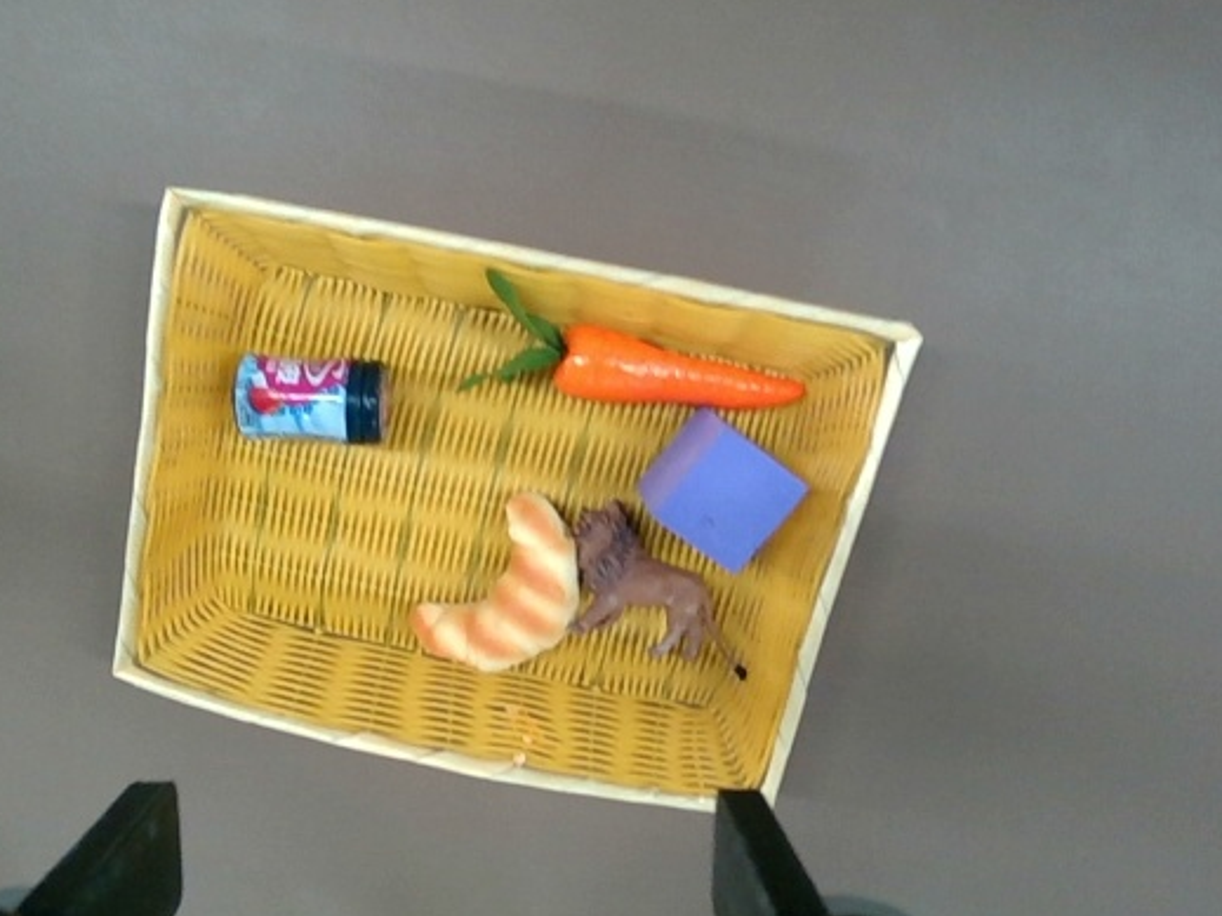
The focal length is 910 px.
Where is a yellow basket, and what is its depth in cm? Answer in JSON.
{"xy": [283, 556], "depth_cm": 56.3}
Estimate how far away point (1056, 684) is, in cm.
56.3
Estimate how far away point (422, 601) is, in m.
0.57
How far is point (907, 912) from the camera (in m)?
0.60
